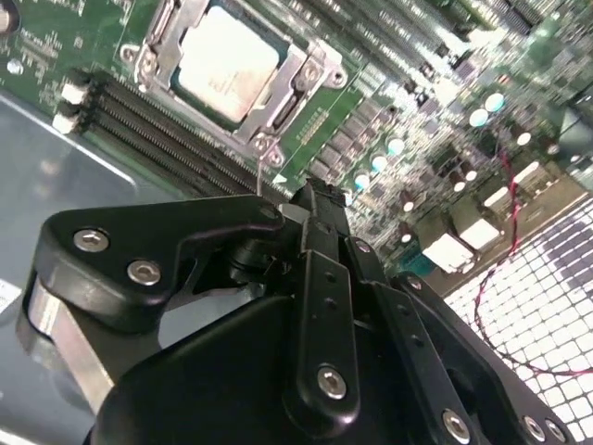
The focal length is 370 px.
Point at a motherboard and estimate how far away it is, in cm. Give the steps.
Pixel: (396, 101)
Edge pixels: (73, 137), (559, 137)
Apparent size = 559 - 73 = 486 px
True size ≈ 26.8 cm
Depth = focal length × true size / apparent size = 370 × 26.8 / 486 = 20.4 cm
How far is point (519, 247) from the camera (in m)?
0.18
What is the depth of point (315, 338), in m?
0.07
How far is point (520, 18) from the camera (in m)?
0.15
